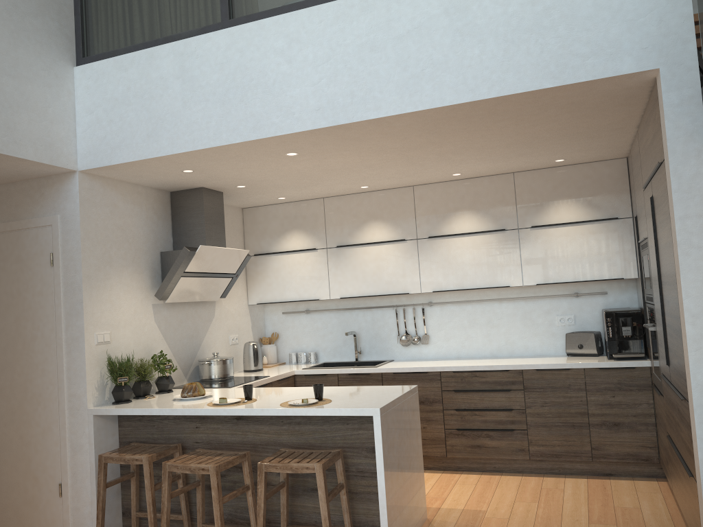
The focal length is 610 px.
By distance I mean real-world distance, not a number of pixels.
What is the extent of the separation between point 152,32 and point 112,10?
377 millimetres

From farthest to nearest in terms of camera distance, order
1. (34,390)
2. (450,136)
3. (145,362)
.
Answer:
(145,362) → (34,390) → (450,136)

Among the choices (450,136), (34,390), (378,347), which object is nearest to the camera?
(450,136)

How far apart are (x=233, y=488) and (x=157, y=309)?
1.55m

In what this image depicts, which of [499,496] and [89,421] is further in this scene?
[499,496]

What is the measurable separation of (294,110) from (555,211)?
2498mm

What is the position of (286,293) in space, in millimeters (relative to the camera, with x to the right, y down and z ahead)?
(-613, 282, 5754)

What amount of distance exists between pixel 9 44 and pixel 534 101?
304 cm

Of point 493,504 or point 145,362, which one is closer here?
point 493,504

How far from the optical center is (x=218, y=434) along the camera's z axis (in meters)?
3.82

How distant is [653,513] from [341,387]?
6.83ft

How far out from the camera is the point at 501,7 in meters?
3.07

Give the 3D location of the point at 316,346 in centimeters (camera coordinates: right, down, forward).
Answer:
(-35, 81, 597)

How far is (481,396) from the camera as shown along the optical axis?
482 cm

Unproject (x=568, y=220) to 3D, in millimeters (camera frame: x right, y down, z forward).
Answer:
(1744, -344, 4886)

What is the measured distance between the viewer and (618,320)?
181 inches

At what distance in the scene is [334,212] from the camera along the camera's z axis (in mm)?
5607

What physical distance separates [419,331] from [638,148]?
250 centimetres

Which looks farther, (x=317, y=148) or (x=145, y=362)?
(x=145, y=362)

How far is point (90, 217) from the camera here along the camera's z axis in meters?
4.08

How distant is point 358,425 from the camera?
3498 mm

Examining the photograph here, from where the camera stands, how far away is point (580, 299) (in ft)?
16.8

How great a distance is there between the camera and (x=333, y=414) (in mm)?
3315
